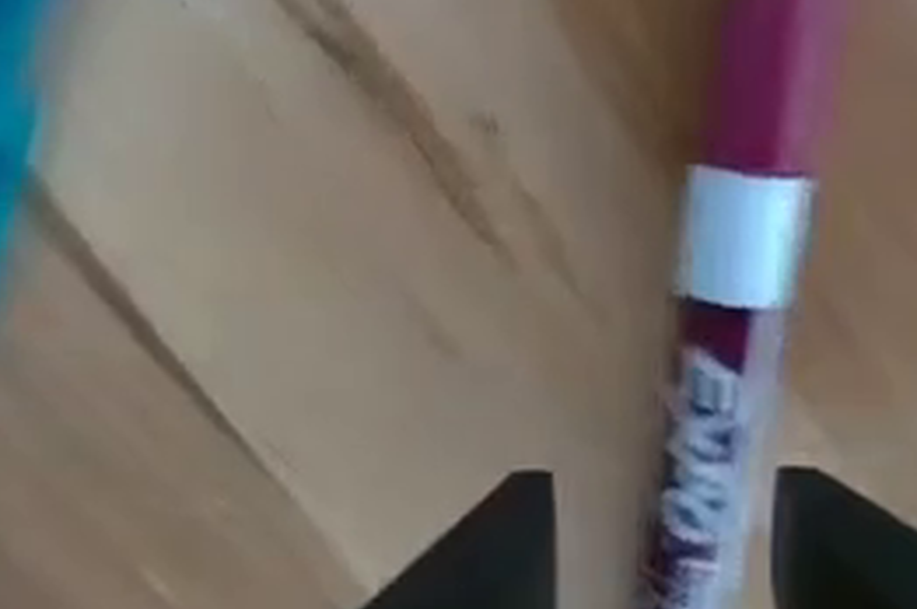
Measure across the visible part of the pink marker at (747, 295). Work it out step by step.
Physical size ≈ 1.1 cm
Opposite edges: (681, 283), (787, 303)
Size in the image = √((787 − 681)² + (303 − 283)²) = 108 px
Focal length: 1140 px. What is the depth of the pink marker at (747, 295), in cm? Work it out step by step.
Distance from the camera = focal length × physical size / size in the image = 1140 × 1.1 / 108 = 11.6 cm
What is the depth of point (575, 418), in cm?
13.1
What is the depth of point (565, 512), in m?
0.14
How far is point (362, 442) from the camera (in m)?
0.13
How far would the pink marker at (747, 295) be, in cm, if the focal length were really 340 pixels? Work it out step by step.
Distance from the camera = focal length × physical size / size in the image = 340 × 1.1 / 108 = 3.5 cm
